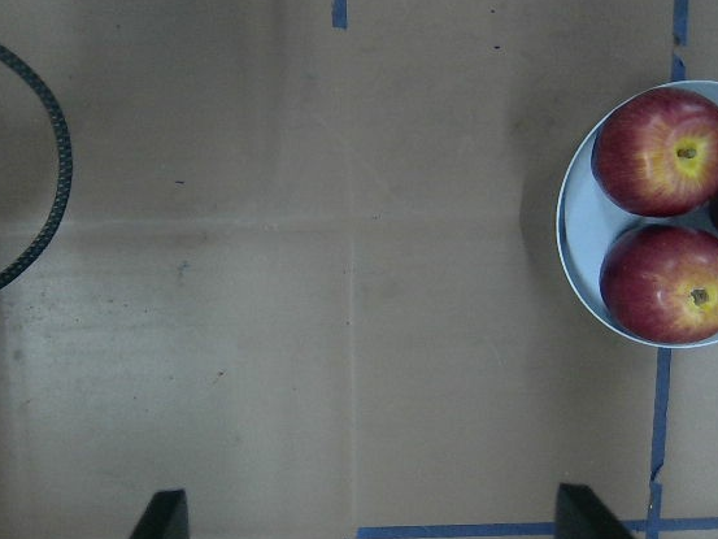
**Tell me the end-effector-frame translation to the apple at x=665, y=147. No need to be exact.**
Right: 19 centimetres, up: 12 centimetres, forward: 21 centimetres

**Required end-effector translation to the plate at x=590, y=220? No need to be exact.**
Right: 18 centimetres, up: 7 centimetres, forward: 28 centimetres

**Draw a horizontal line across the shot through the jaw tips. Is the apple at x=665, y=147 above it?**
Yes

